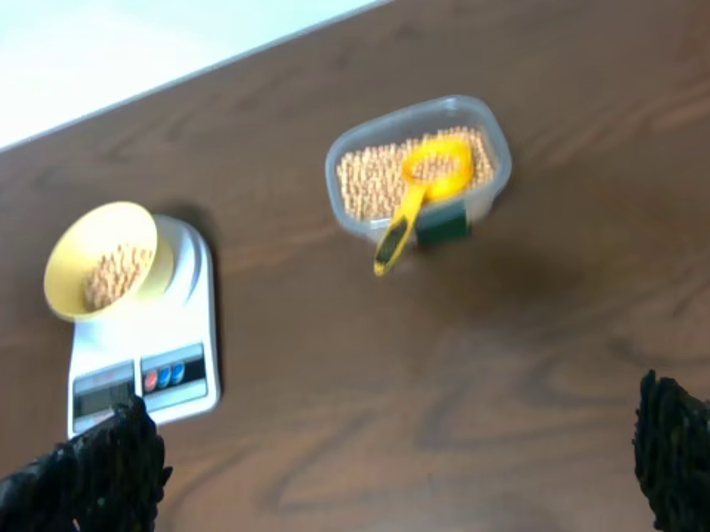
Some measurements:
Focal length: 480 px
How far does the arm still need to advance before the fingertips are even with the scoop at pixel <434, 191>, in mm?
approximately 327 millimetres
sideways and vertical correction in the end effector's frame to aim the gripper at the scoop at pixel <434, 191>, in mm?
right: 40 millimetres / down: 43 millimetres
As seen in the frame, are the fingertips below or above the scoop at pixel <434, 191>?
below
